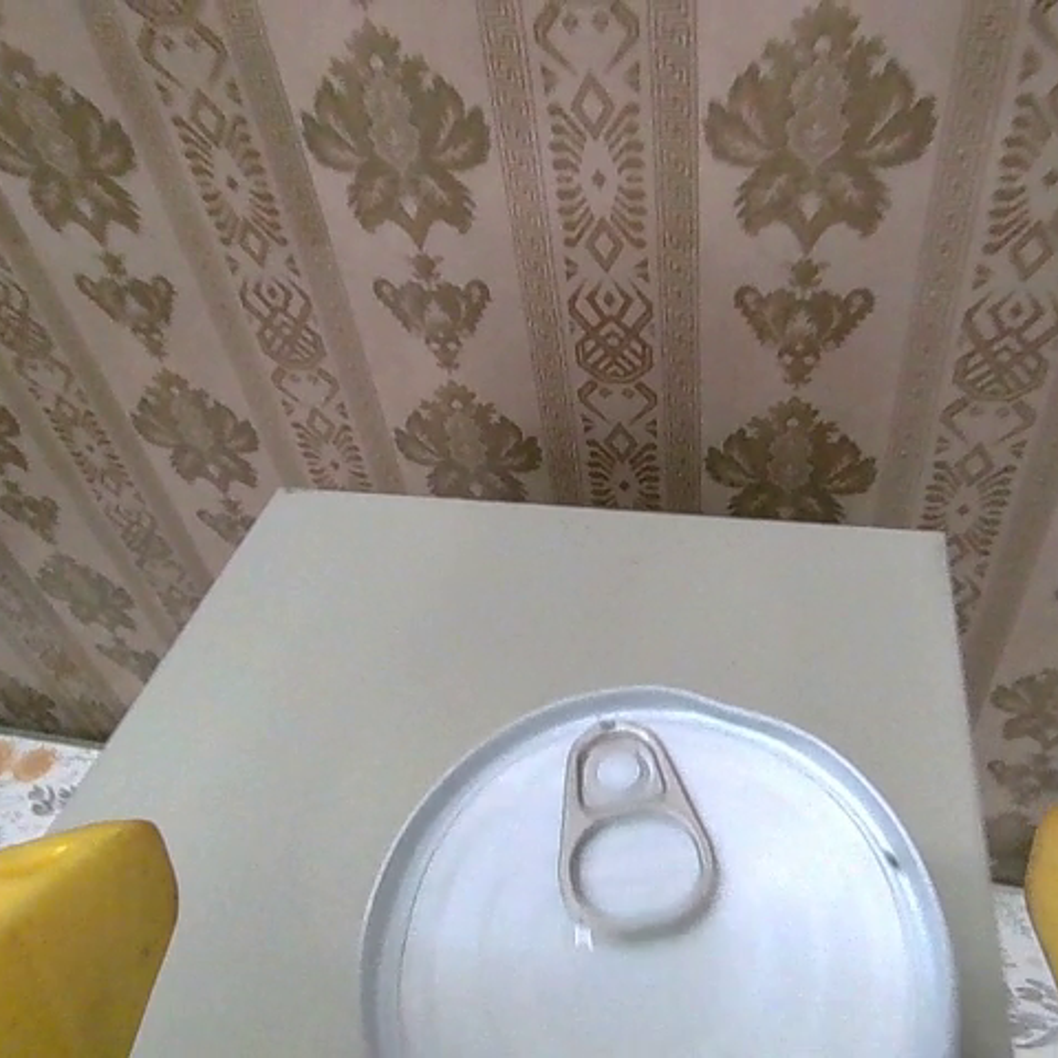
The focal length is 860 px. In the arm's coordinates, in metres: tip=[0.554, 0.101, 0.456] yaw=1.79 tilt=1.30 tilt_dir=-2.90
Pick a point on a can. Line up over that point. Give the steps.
Can: pixel (651, 871)
Spot straight below the gripper: (618, 955)
Gap right in the picture ≈ 0.006 m
Gap up in the picture ≈ 0.011 m
Picture right, in the arm's axes = (cos(yaw), sin(yaw)) = (cos(1.79), sin(1.79)) = (-0.217, 0.976)
Picture up, in the arm's axes = (-sin(yaw), cos(yaw)) = (-0.976, -0.217)
Move = gap right · picture right + gap up · picture up = 0.006 · (-0.217, 0.976) + 0.011 · (-0.976, -0.217) = (-0.012, 0.003) m
New position = tip + move = (0.554, 0.101) + (-0.012, 0.003) = (0.542, 0.104) m
Length of the move = √((-0.012)² + 0.003²) = 0.012 m
Lined up already (within 0.02 m)? 0.012 < 0.02, so yes
